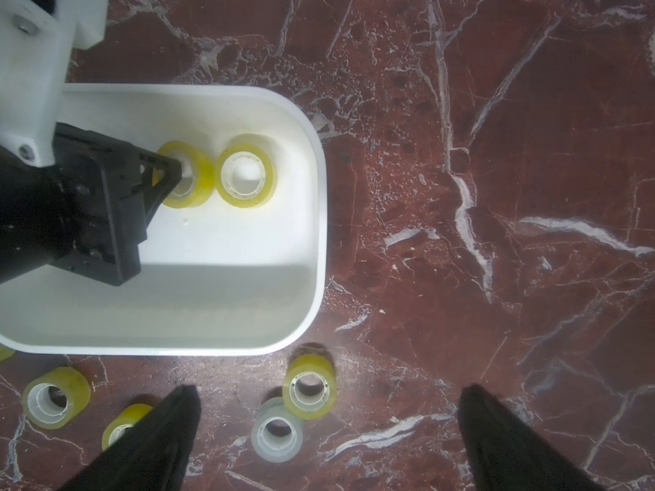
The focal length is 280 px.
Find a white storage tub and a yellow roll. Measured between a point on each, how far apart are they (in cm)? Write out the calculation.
White storage tub: pixel (225, 292), depth: about 24.6 cm
Yellow roll: pixel (48, 415), depth: about 24.8 cm
Offset in the image plane: about 19.2 cm
Depth offset = 24.8 - 24.6 = 0.2 cm
Distance = sqrt(offset in the image plane^2 + depth offset^2) = sqrt(19.2^2 + 0.2^2) = 19.2 cm
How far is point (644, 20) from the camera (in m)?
0.23
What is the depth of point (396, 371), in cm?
26.2
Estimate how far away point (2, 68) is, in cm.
11.6
